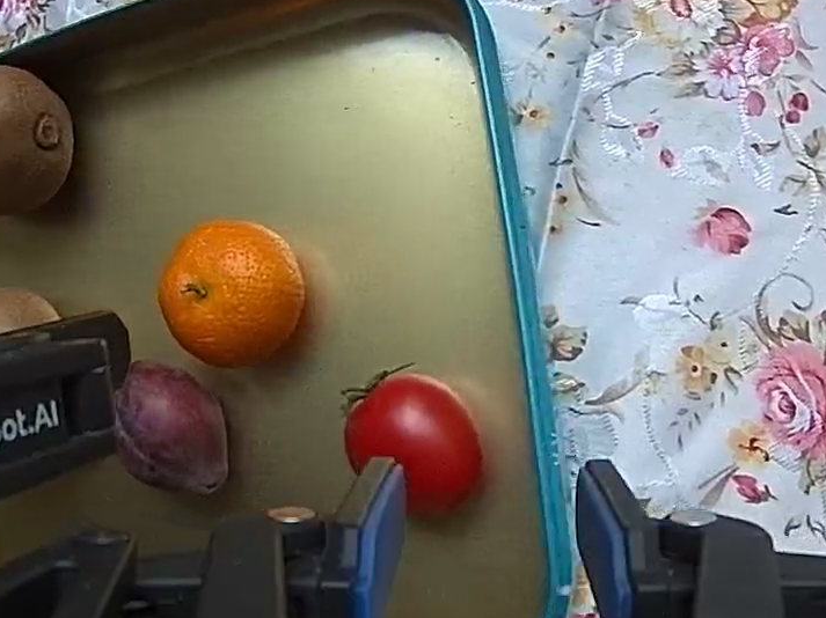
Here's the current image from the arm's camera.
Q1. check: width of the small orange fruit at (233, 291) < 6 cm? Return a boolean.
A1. True

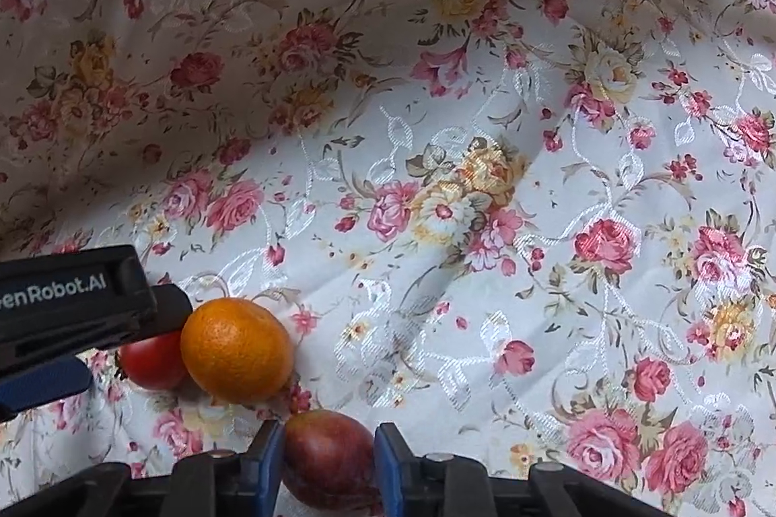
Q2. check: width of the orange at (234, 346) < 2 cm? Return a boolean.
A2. False

